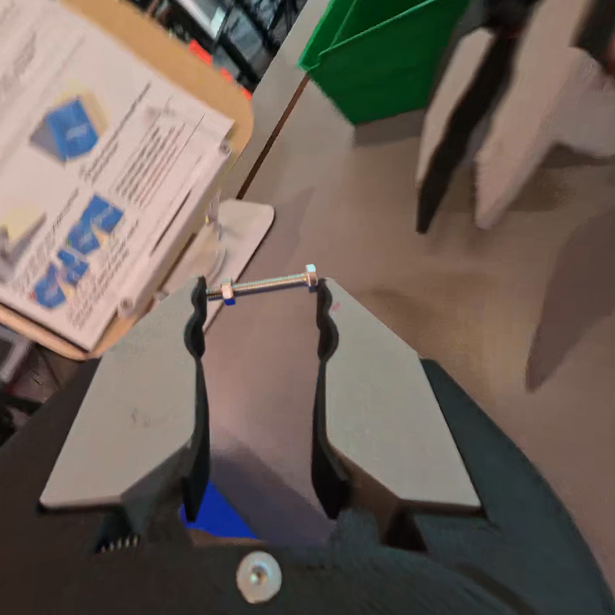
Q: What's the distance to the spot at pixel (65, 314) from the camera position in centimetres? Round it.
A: Approximately 35 centimeters
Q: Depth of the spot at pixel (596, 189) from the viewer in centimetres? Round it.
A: Approximately 28 centimeters
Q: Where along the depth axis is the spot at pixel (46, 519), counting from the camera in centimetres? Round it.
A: Approximately 5 centimeters
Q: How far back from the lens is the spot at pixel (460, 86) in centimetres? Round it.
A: Approximately 20 centimeters
